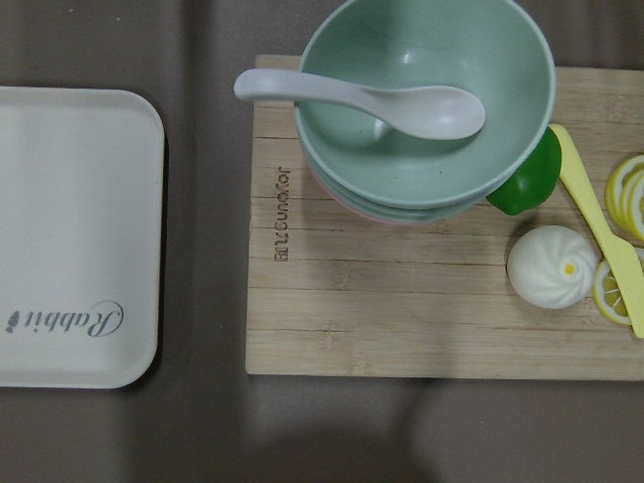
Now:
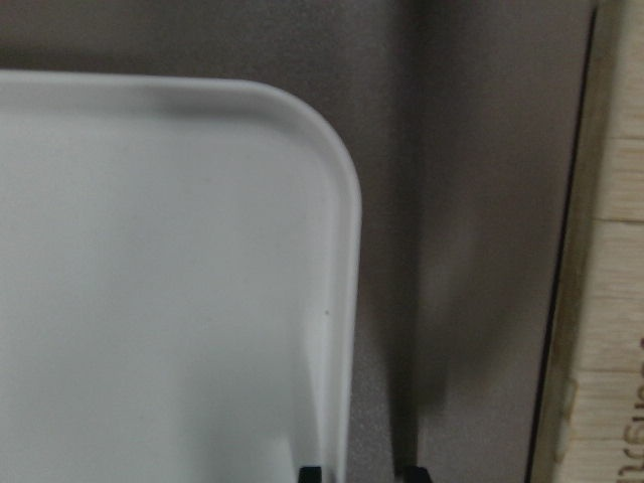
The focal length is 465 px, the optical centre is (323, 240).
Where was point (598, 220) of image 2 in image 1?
[254, 137]
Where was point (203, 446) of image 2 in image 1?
[103, 242]
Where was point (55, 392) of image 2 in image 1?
[41, 218]
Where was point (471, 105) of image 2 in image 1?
[213, 100]
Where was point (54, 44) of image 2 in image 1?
[55, 81]
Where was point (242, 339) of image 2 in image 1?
[121, 194]
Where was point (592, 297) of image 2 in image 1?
[254, 167]
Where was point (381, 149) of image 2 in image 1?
[178, 117]
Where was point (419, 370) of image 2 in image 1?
[197, 209]
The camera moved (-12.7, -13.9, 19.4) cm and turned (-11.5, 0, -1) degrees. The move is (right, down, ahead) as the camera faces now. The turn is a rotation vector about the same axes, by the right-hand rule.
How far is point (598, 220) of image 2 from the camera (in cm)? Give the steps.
In image 1: (254, 137)
Lens distortion: small
Without the rotation = (254, 137) rotated by (11.5, 0, 1) degrees = (252, 32)
Parallax in x = 252 - 598 = -346 px
Pixels from centre = 252 - 323 = -71 px
Depth = (focal length * move right - pixels from centre * move ahead) / parallax = (465 * (-12.7) - (-71) * 19.4) / (-346) = (-5905.5 - (-1377.4)) / (-346) = -4528.1 / (-346) = 13.1 cm
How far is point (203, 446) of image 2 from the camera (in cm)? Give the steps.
In image 1: (103, 242)
Lens distortion: small
Without the rotation = (103, 242) rotated by (11.5, 0, 1) degrees = (99, 144)
Parallax in y = 144 - 446 = -302 px
Pixels from centre = 144 - 240 = -96 px
Depth = (focal length * move down - pixels from centre * move ahead) / parallax = (465 * (-13.9) - (-96) * 19.4) / (-302) = (-6463.5 - (-1862.4)) / (-302) = -4601.1 / (-302) = 15.2 cm
